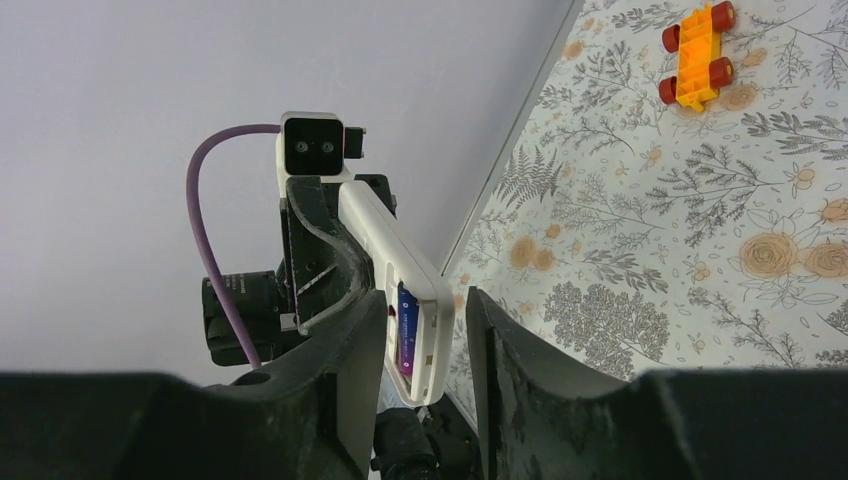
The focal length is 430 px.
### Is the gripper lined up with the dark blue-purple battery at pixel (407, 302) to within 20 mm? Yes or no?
Yes.

